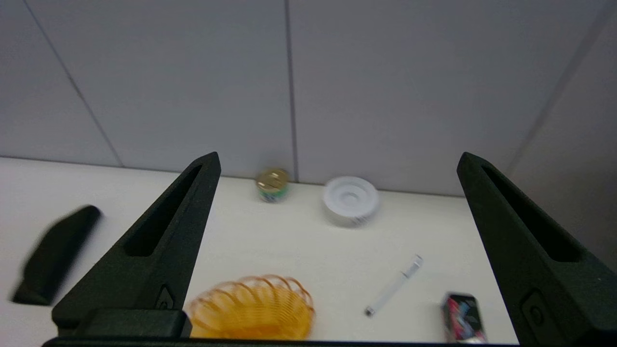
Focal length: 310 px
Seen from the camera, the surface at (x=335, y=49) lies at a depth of 45.2 cm.
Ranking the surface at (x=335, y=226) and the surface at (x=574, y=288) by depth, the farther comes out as the surface at (x=335, y=226).
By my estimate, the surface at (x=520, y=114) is 48.7 cm from the camera.
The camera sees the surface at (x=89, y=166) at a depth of 72.1 cm.
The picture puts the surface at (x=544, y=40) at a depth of 40.7 cm.
